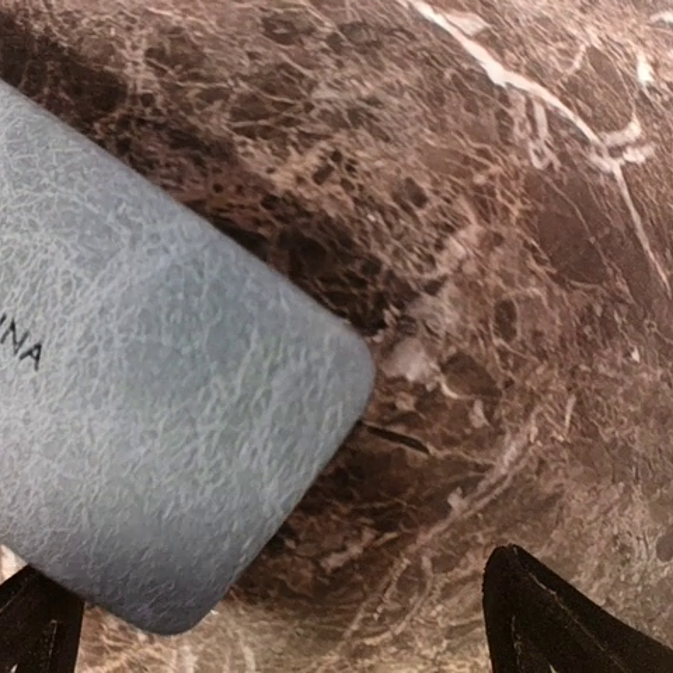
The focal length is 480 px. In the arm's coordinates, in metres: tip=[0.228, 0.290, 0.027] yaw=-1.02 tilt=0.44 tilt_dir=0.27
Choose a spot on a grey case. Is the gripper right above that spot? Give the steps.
Grey case: at (124, 396)
Where the gripper would land: (275, 551)
Gap right in the picture: about -0.027 m
Gap up in the picture: about 0.045 m
Picture right, in the arm's axes = (cos(yaw), sin(yaw)) = (cos(-1.02), sin(-1.02)) = (0.523, -0.852)
Picture up, in the arm's axes = (-sin(yaw), cos(yaw)) = (0.852, 0.523)
Move = gap right * picture right + gap up * picture up = -0.027 * (0.523, -0.852) + 0.045 * (0.852, 0.523) = (0.024, 0.047) m
Goal = tip + move = (0.228, 0.290) + (0.024, 0.047) = (0.252, 0.337) m
Length of the move = sqrt(0.024^2 + 0.047^2) = 0.053 m
Lined up (within 0.02 m)? 0.053 >= 0.02, so no
